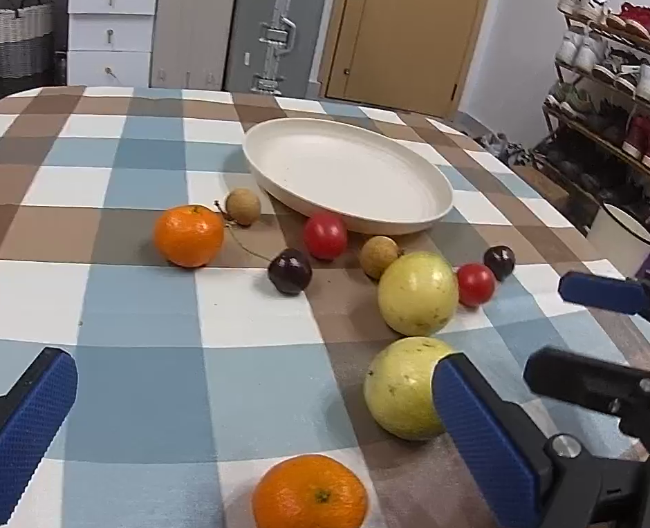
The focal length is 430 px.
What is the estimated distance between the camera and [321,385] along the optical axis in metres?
0.24

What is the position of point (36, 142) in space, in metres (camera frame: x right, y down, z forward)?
(-0.311, -0.130, 0.373)

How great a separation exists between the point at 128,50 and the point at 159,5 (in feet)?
0.78

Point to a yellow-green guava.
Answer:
(406, 388)

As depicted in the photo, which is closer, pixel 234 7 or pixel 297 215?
pixel 297 215

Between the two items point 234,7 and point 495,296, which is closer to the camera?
point 495,296

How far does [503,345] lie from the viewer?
31.3 cm

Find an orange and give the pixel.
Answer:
(310, 505)

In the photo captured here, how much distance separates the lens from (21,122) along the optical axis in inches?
15.79

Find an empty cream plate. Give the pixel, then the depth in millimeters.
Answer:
[348, 173], 465 millimeters

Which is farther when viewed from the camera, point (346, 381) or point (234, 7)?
point (234, 7)

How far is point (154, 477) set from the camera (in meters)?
0.17

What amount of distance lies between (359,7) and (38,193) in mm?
2452

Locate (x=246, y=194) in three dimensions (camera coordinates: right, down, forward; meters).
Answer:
(-0.063, -0.056, 0.338)

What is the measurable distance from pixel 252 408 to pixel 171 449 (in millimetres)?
50

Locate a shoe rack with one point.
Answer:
(624, 87)

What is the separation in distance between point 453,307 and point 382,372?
0.285 feet

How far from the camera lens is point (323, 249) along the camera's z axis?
323 mm

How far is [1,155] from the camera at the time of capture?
33.7cm

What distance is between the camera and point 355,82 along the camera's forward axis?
8.248 ft

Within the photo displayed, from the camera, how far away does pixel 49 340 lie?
204 mm
